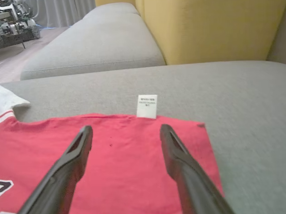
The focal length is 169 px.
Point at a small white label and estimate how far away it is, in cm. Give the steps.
Position in the image: (147, 106)
Endpoints: (146, 117), (148, 94)
Size in the image = sqrt((148 - 146)^2 + (117 - 94)^2) = 23 px
Real size: about 3.2 cm
Distance from the camera = focal length * real size / size in the image = 169 * 3.2 / 23 = 23.5 cm
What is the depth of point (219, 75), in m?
0.335
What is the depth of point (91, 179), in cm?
17.7
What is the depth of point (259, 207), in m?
0.147
